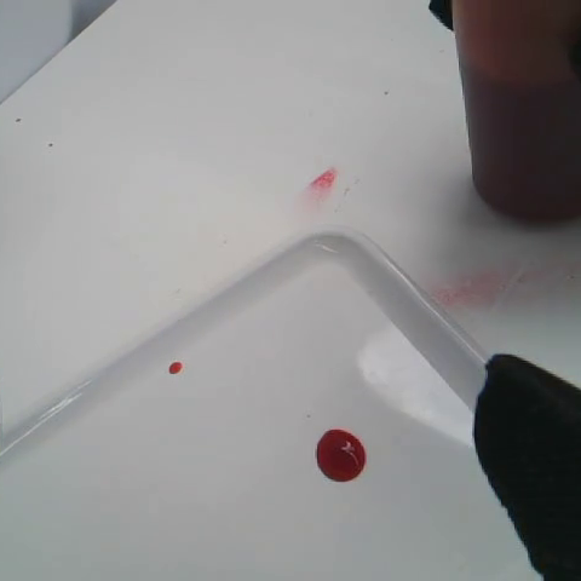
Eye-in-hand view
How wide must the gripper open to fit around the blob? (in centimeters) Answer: 2.2 cm
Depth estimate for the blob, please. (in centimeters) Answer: 26.3 cm
